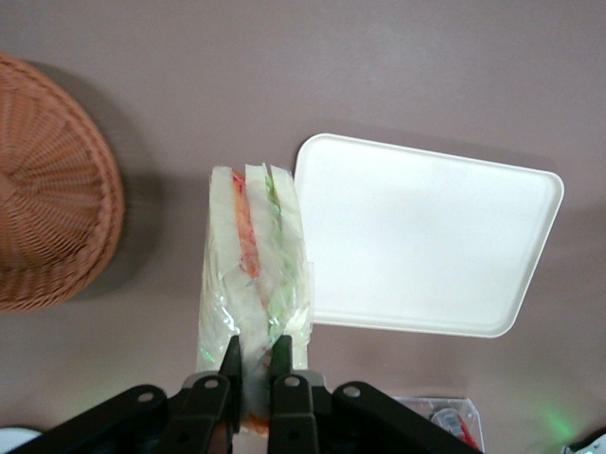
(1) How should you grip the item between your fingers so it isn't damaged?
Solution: Gently, without squeezing hard
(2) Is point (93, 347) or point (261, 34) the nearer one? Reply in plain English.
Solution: The closer one is point (261, 34).
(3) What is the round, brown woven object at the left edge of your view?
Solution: A wicker basket
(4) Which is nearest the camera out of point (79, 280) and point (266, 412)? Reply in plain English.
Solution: The closer one is point (266, 412).
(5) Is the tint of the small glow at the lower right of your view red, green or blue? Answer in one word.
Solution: Green
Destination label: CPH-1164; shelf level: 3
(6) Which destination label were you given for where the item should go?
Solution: CPH-1164
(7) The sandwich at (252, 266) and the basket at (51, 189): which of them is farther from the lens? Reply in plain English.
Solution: My answer is the basket.
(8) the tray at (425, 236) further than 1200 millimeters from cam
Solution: no
